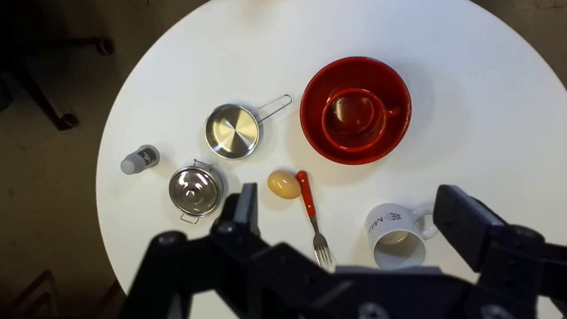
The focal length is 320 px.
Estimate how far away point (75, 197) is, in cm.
167.0
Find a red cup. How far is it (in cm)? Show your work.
Position in the image: (357, 114)
Edge pixels: (338, 148), (372, 93)
Apparent size = √((372 − 338)² + (148 − 93)²) = 65 px
Actual size ≈ 10.0 cm
Depth = focal length × actual size ÷ apparent size = 320 × 10.0 ÷ 65 = 49.2 cm
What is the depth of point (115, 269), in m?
0.714
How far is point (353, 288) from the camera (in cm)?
8.0
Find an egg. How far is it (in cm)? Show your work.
Position in the image: (284, 186)
Edge pixels: (268, 176), (300, 193)
Apparent size = √((300 − 268)² + (193 − 176)²) = 36 px
Actual size ≈ 6.2 cm
Depth = focal length × actual size ÷ apparent size = 320 × 6.2 ÷ 36 = 55.1 cm
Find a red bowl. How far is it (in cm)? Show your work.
Position in the image: (355, 72)
Edge pixels: (300, 110), (410, 110)
Apparent size = 410 − 300 = 110 px
Actual size ≈ 16.1 cm
Depth = focal length × actual size ÷ apparent size = 320 × 16.1 ÷ 110 = 46.8 cm
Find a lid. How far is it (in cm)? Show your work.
Position in the image: (193, 186)
Edge pixels: (170, 180), (219, 202)
Apparent size = √((219 − 170)² + (202 − 180)²) = 54 px
Actual size ≈ 9.5 cm
Depth = focal length × actual size ÷ apparent size = 320 × 9.5 ÷ 54 = 56.3 cm
